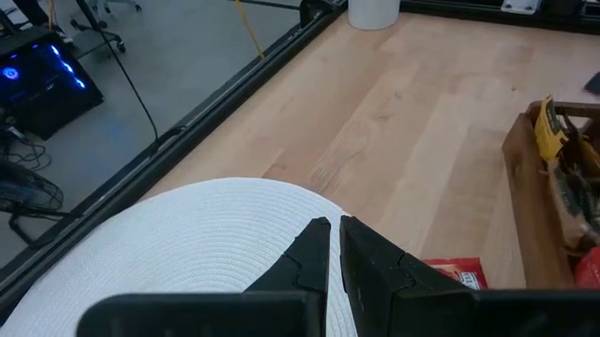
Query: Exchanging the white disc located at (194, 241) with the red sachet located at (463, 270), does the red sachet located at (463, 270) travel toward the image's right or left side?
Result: Left.
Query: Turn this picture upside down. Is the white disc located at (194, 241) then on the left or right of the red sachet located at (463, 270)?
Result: Right.
